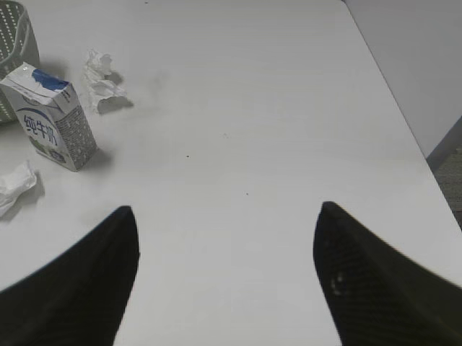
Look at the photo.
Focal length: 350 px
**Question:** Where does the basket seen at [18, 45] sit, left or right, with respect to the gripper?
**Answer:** left

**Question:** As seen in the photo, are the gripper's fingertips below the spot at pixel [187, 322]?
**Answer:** no

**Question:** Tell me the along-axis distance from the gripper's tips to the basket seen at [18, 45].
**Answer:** 14.1 in

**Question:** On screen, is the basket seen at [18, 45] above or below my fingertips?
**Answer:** above

